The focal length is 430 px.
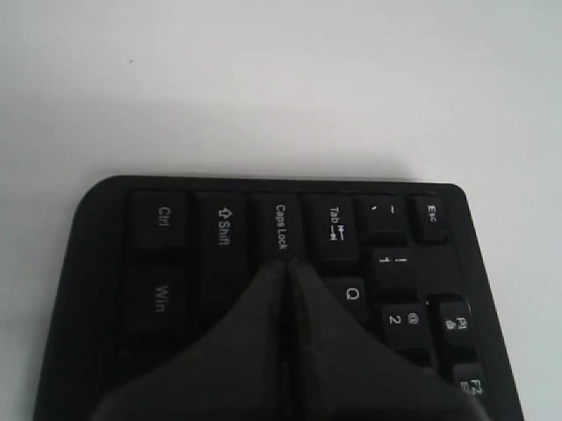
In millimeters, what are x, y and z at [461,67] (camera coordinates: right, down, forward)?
(92, -64, 222)

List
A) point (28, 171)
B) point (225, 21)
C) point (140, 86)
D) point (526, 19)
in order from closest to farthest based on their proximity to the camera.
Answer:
point (28, 171)
point (140, 86)
point (225, 21)
point (526, 19)

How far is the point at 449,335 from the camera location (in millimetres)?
138

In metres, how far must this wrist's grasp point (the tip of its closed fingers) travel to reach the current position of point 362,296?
0.030

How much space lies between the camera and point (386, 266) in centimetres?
14.3

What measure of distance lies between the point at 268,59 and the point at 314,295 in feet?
0.419

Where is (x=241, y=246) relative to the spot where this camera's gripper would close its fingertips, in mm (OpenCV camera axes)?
(-14, -17, 15)

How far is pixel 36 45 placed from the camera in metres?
0.164

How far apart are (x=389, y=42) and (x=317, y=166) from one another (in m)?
0.084

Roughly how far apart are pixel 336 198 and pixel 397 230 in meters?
0.024

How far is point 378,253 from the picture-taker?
14.4 centimetres

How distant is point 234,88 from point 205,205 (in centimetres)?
6.5

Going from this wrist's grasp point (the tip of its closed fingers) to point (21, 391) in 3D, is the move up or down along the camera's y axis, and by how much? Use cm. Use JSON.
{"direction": "down", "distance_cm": 2.2}

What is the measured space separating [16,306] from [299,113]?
12.3 centimetres

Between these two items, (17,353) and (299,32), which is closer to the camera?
(17,353)

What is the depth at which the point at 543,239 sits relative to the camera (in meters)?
0.193

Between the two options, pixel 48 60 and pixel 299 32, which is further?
pixel 299 32

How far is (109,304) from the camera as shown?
4.80 inches

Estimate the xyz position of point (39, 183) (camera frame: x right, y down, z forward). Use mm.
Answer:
(-80, -3, 145)

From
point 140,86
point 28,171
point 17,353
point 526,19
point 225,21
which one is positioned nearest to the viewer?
point 17,353

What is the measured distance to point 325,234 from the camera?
0.468 ft

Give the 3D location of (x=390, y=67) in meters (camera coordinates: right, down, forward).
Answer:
(0.053, -0.061, 0.209)

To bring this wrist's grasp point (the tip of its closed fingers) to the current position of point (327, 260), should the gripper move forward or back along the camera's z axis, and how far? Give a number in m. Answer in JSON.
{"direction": "forward", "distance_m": 0.019}

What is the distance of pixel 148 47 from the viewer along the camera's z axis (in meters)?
0.177

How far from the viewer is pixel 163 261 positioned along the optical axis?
129 mm

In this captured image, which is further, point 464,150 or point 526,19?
point 526,19

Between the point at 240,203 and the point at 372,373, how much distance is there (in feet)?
0.280
